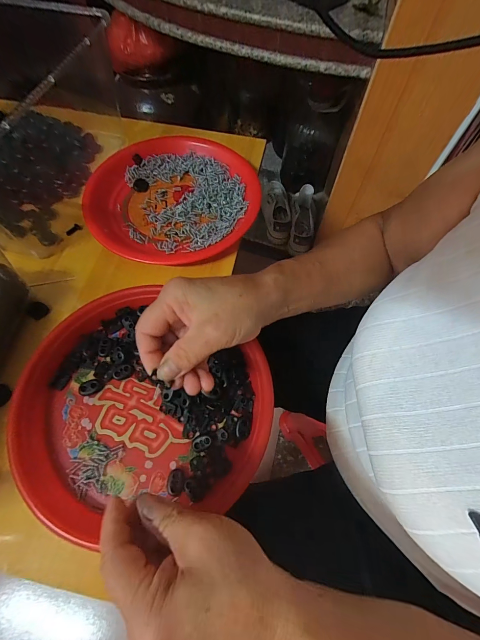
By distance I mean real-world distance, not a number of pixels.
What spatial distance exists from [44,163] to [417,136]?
0.627 meters

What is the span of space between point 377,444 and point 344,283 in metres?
0.156

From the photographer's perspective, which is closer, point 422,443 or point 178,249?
point 422,443

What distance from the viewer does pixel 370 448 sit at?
0.719ft

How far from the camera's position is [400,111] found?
1.675 feet

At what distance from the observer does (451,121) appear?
523mm

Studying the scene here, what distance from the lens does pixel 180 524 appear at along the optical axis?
0.179m

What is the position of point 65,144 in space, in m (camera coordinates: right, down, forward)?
(-0.262, -0.263, 0.448)

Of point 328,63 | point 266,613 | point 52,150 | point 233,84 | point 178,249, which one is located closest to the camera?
point 266,613

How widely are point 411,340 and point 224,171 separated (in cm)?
36.1

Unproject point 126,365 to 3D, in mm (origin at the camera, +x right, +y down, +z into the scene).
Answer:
(-119, 47, 312)

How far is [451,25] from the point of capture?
423 mm

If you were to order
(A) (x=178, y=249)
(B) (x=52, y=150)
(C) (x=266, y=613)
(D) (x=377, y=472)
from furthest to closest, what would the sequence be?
(B) (x=52, y=150)
(A) (x=178, y=249)
(D) (x=377, y=472)
(C) (x=266, y=613)

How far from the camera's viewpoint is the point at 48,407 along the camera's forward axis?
29.8 centimetres

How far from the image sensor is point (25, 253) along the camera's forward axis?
38.2 cm

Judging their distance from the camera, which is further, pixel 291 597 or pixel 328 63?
pixel 328 63

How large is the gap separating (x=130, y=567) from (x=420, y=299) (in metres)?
0.242

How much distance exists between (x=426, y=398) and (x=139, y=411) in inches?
9.76

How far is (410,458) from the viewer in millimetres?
189

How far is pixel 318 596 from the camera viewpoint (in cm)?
18.5

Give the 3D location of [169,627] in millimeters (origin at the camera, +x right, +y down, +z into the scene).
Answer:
(-34, 148, 144)

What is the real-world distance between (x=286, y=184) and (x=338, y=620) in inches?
42.56

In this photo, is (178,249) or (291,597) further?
(178,249)
